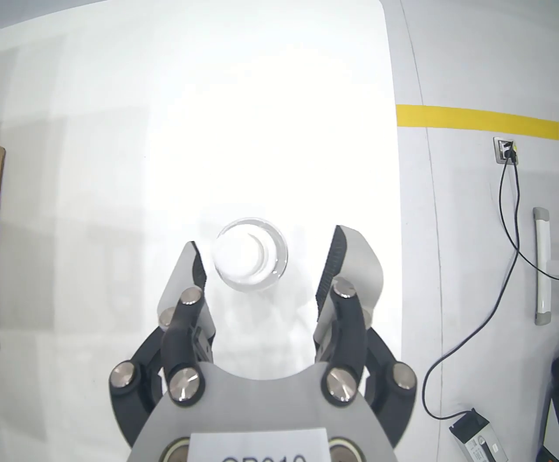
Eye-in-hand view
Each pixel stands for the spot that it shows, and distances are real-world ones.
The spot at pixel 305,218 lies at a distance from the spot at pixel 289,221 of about 16 millimeters.
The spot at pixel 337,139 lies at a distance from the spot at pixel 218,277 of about 183 millimeters.
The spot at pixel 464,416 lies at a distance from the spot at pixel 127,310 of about 1186 millimeters.
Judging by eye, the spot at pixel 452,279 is 760 millimeters from the camera.
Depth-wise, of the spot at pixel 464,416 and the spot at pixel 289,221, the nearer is the spot at pixel 289,221.
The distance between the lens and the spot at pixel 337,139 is 209 millimeters.
